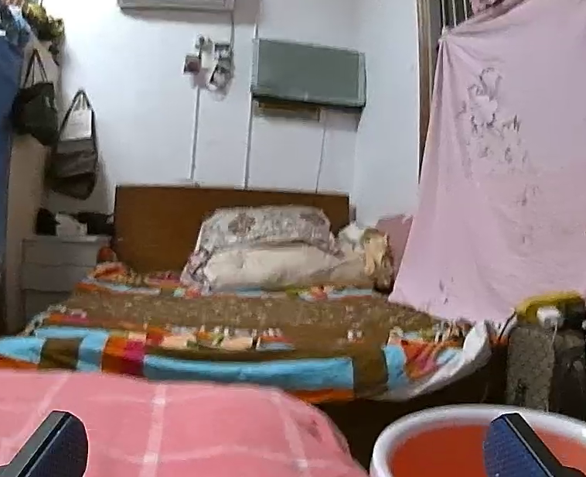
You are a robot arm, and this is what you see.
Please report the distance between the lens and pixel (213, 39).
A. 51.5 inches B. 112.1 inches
B

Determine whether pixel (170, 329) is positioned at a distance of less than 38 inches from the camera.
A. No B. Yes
A

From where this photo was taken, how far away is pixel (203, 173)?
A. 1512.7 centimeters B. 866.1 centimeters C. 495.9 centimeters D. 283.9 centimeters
D

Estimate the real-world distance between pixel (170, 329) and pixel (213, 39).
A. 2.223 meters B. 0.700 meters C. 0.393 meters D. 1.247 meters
A

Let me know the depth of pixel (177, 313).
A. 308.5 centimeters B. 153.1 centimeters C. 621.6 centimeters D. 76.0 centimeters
B

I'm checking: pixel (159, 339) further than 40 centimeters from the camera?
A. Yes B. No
A

